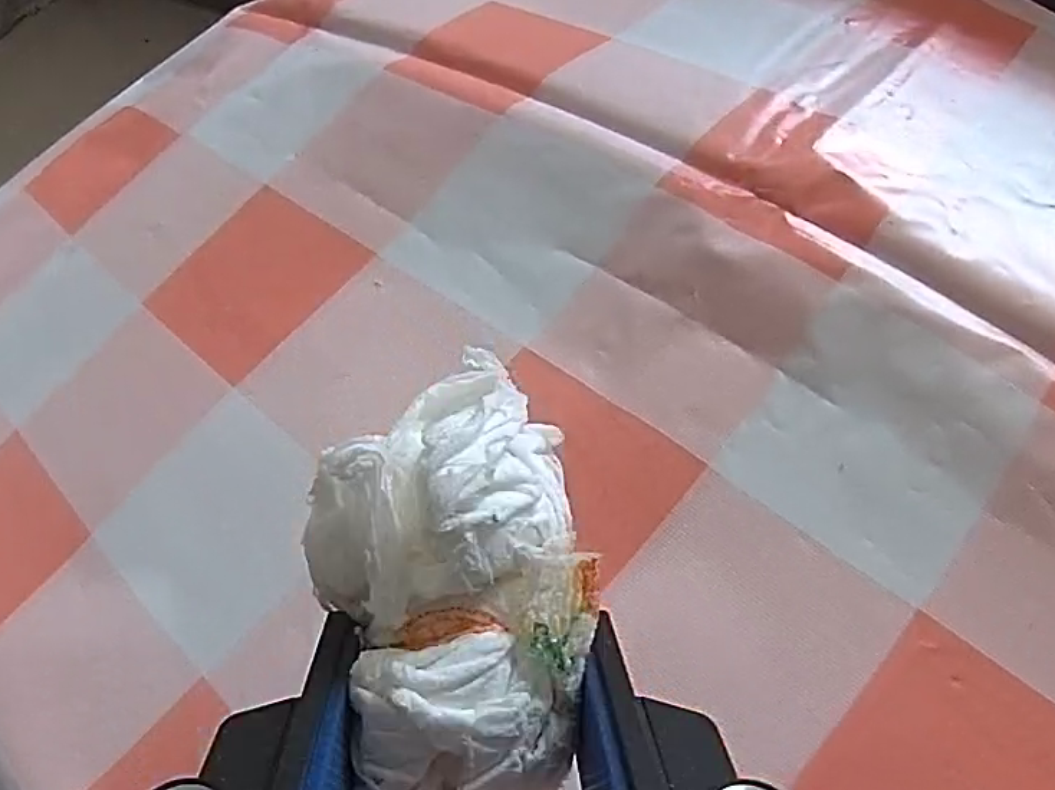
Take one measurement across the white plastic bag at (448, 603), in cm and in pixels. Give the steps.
Actual size ≈ 3.1 cm
Endpoints: (356, 620), (591, 579)
Size in pixels = √((591 - 356)² + (620 - 579)²) = 239 px
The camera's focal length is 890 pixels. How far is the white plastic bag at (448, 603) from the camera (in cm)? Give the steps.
Depth = focal length × actual size / size in pixels = 890 × 3.1 / 239 = 11.5 cm
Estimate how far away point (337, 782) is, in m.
0.094
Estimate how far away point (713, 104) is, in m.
0.247
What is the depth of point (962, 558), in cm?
16.8
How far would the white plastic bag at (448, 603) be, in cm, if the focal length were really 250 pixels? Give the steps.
Depth = focal length × actual size / size in pixels = 250 × 3.1 / 239 = 3.2 cm
